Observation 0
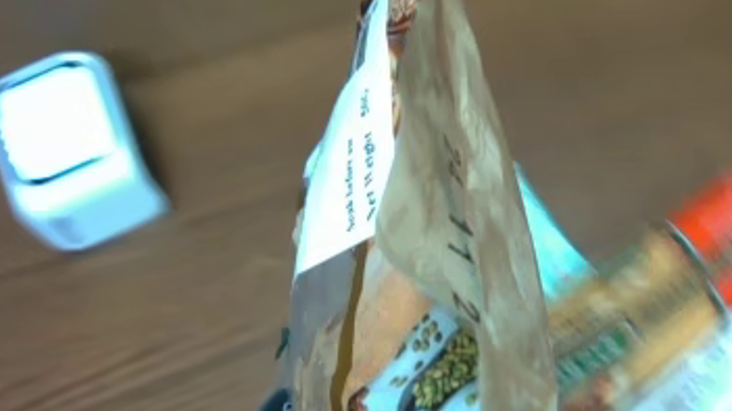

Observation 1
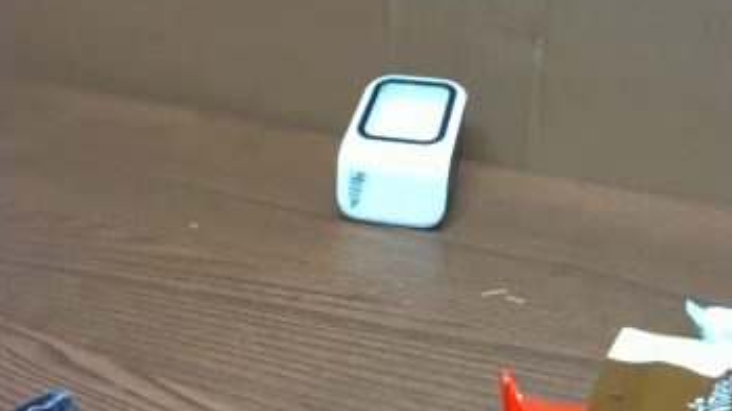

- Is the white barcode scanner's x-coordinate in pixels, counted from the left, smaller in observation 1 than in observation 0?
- no
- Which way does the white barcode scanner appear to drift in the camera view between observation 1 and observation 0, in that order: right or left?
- left
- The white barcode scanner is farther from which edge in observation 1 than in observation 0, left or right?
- left
